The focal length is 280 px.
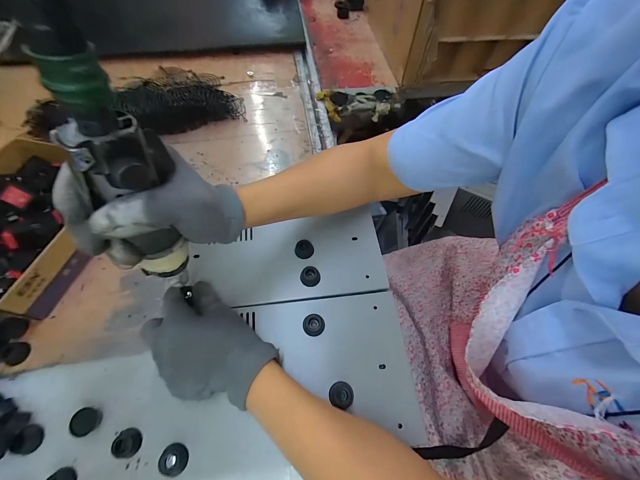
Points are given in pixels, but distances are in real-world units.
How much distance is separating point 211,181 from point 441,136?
33.5 centimetres

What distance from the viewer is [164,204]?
0.173 meters

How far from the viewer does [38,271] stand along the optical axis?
30.6 centimetres

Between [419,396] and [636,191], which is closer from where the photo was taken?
[636,191]

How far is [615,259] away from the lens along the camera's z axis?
155 millimetres

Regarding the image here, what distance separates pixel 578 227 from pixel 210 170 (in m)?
0.438

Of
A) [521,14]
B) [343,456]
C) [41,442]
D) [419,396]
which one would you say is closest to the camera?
[343,456]

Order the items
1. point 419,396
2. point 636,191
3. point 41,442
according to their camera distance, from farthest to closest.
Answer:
1. point 419,396
2. point 41,442
3. point 636,191

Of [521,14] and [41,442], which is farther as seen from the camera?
[521,14]

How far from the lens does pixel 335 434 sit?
234mm

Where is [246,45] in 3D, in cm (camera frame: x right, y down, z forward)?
(-15.1, -40.4, 57.5)

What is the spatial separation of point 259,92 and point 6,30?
1.816 feet

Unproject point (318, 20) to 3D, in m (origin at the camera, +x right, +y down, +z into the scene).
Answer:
(-0.004, -0.537, 0.678)

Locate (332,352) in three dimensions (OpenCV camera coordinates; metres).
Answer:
(0.014, 0.125, 0.308)

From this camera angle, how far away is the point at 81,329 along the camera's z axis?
32.4 centimetres

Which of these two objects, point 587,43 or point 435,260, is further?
point 435,260

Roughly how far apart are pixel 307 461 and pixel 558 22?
1.176 ft

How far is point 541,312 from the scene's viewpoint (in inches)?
8.10

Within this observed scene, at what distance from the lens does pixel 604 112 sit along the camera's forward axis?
0.163 m

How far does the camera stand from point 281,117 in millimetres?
511

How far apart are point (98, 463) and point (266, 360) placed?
19.5cm

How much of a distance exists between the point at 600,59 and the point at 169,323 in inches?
14.44

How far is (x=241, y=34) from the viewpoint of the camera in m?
0.628
